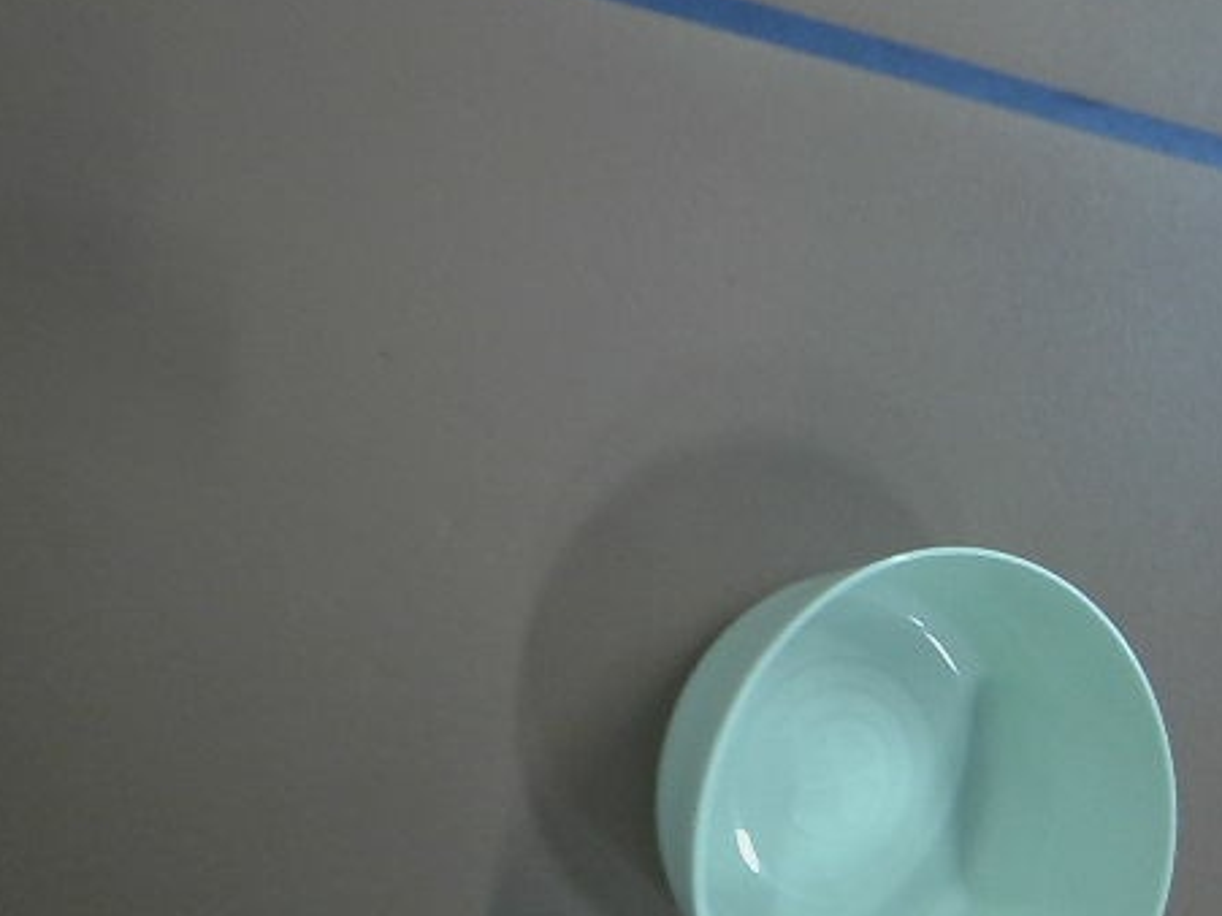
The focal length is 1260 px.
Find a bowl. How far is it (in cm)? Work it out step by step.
Pixel: (914, 768)
Edges: (662, 753), (1169, 753)
Size in pixels = 1169 - 662 = 507 px
Physical size ≈ 11.7 cm
Distance = focal length × physical size / size in pixels = 1260 × 11.7 / 507 = 29.1 cm
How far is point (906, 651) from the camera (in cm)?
30.4
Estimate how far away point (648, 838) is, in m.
0.284
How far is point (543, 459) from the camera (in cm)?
27.6
